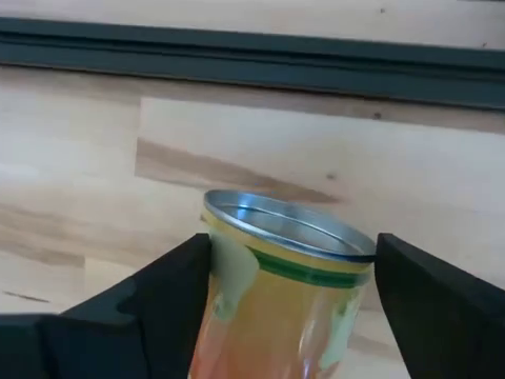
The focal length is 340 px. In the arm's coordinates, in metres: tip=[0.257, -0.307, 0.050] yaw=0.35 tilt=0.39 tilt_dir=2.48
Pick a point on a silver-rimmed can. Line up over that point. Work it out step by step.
Silver-rimmed can: pixel (280, 290)
Going straight down, the gripper lands at: (292, 250)
Error right in the image ≈ -0.002 m
Error up in the image ≈ -0.010 m
Image right, in the arm's axes = (cos(yaw), sin(yaw)) = (cos(0.35), sin(0.35)) = (0.939, 0.343)
Image up, in the arm's axes = (-sin(yaw), cos(yaw)) = (-0.343, 0.939)
Move = error right · image right + error up · image up = -0.002 · (0.939, 0.343) + (-0.010) · (-0.343, 0.939) = (0.002, -0.010) m
Target = tip + move = (0.257, -0.307) + (0.002, -0.010) = (0.259, -0.317) m
Distance to move = √(0.002² + (-0.010)²) = 0.010 m
Lined up before the move (within 0.02 m)? 0.010 < 0.02, so yes
